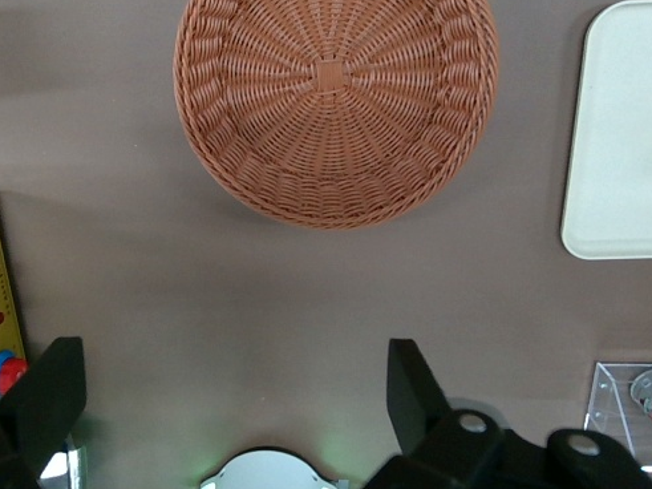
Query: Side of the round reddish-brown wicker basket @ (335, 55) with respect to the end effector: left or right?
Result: From what I can see, right.
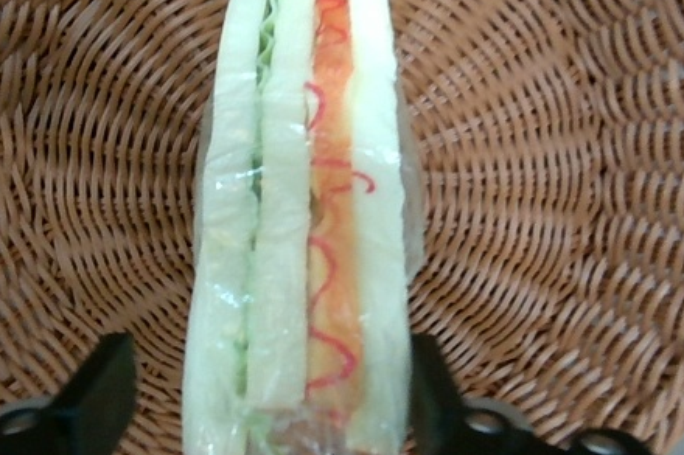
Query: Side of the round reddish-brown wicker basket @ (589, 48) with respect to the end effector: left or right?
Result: From what I can see, right.
